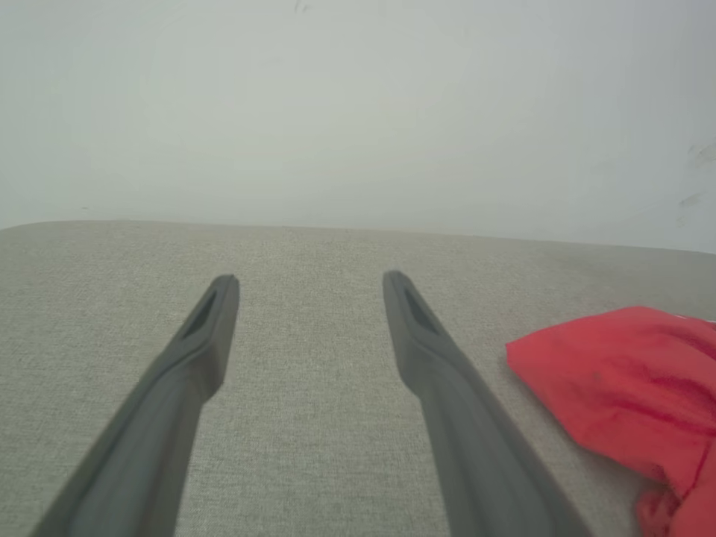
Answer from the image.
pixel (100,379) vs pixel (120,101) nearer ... pixel (100,379)
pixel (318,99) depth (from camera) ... 55 cm
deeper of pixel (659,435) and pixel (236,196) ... pixel (236,196)
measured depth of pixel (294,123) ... 57 cm
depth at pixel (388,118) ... 58 cm
